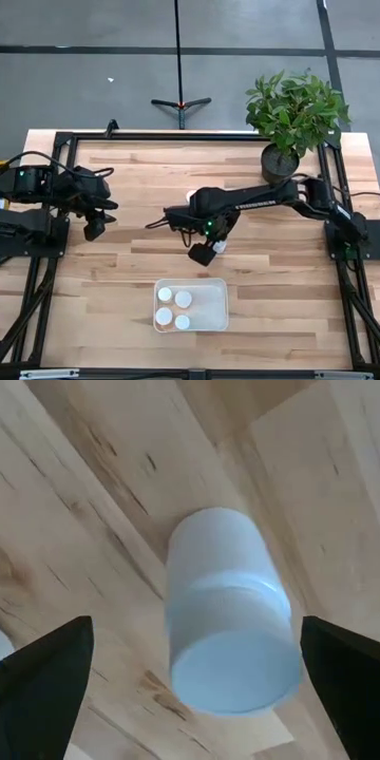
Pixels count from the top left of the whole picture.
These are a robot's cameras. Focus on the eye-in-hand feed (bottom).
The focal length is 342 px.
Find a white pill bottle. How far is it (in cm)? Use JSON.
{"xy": [230, 612], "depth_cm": 8.8}
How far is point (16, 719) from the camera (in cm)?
6.2
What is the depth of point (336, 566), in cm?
15.5
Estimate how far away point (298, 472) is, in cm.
13.3
